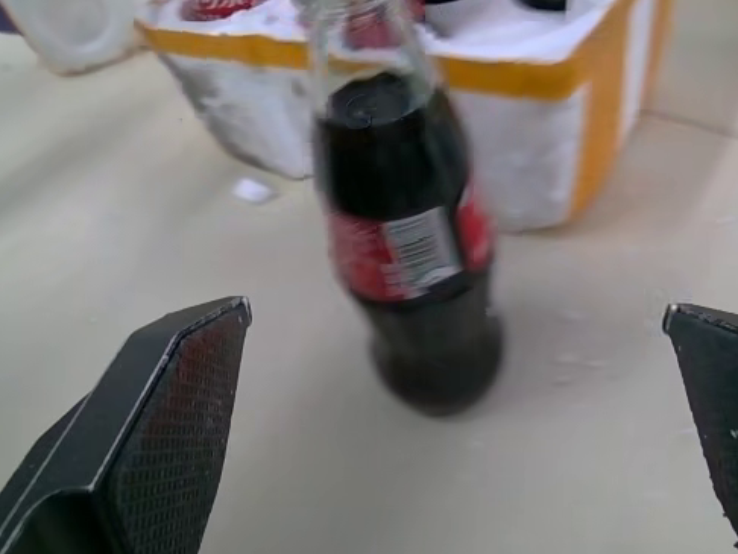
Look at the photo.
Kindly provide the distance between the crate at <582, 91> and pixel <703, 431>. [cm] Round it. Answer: 16 centimeters.
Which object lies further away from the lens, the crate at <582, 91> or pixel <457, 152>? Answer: The crate at <582, 91>.
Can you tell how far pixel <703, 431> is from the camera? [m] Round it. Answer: 0.09 meters.
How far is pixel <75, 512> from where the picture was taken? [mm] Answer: 56 millimeters.
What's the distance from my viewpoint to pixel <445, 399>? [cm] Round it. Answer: 24 centimeters.
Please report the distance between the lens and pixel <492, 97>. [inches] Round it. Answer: 9 inches.
